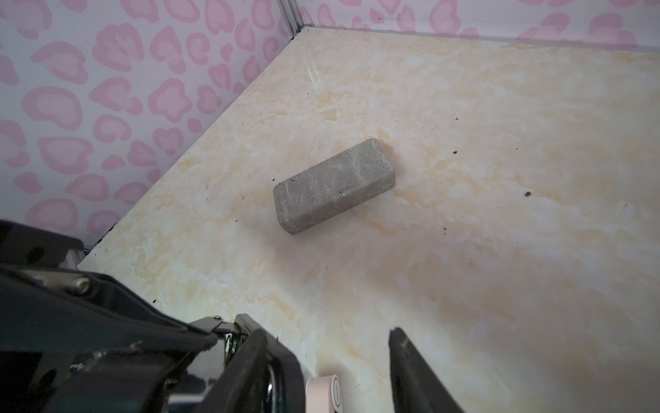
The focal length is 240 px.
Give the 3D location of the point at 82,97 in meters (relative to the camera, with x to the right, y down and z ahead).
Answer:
(-0.459, -0.190, 0.442)

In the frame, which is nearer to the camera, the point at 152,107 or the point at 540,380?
the point at 540,380

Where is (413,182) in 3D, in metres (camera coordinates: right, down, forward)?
(0.109, -0.030, 0.319)

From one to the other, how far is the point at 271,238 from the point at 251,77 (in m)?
0.502

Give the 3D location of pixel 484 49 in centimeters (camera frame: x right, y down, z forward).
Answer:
(24.6, -23.3, 38.6)

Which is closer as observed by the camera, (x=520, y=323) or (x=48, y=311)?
(x=48, y=311)

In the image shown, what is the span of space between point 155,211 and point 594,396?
614 mm

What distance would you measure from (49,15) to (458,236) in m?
0.680

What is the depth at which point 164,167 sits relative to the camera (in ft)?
1.934

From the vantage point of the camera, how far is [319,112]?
44.4 cm

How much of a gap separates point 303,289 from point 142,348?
0.713 feet

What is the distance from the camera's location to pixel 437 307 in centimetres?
24.6

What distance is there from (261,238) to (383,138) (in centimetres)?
22.8

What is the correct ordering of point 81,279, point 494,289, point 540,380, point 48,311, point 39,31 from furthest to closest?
point 39,31 → point 494,289 → point 540,380 → point 81,279 → point 48,311

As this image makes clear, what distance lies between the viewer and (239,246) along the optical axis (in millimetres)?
361

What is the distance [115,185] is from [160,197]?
154mm

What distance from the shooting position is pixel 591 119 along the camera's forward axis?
28.3 centimetres

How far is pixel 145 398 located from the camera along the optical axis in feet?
0.224

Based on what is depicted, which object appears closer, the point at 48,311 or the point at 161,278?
the point at 48,311

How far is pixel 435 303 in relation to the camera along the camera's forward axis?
0.248 m

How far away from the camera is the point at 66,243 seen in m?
0.122

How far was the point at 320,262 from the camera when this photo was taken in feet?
1.012

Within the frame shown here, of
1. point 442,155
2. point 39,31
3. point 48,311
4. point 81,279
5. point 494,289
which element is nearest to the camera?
point 48,311
